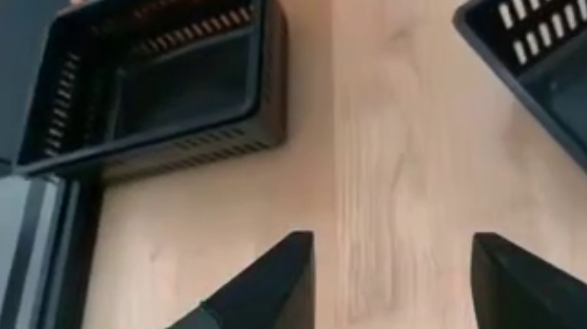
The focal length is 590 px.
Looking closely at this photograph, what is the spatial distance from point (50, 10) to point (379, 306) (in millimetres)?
2189

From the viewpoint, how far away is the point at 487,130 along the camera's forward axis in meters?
0.278

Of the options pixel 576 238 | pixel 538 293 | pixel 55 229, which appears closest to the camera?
pixel 538 293

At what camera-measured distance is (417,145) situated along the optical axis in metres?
0.293

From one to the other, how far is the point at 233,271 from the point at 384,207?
0.287 ft

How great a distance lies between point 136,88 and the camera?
406 mm

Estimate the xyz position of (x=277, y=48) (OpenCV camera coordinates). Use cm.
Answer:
(-0.8, -6.4, 32.8)

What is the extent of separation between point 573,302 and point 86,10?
35.7 centimetres

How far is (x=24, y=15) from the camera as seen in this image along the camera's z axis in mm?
2227

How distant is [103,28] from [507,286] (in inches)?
13.80

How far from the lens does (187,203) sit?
34.7cm

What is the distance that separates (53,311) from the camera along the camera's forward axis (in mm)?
333

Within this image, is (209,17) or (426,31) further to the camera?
(209,17)

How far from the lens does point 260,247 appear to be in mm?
312

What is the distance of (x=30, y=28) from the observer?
2170mm

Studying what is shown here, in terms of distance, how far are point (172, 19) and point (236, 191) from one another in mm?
120

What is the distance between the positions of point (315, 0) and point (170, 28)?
0.304 ft

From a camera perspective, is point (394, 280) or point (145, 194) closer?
point (394, 280)

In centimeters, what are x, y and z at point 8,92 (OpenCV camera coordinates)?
(-95.3, -24.2, 205.6)

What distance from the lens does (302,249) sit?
10.0 centimetres

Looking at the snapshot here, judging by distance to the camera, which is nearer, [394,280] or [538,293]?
[538,293]

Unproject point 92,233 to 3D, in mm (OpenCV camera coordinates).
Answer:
(-120, 41, 366)

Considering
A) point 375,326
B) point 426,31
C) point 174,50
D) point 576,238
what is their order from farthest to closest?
point 174,50 > point 426,31 > point 375,326 > point 576,238
